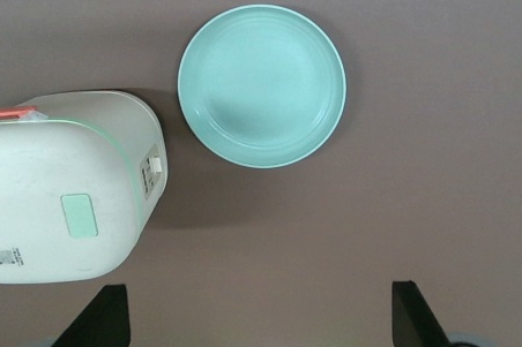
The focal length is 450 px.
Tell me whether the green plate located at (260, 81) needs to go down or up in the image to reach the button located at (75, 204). down
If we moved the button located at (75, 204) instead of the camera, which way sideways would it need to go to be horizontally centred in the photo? right
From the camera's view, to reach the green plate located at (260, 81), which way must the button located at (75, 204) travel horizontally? right
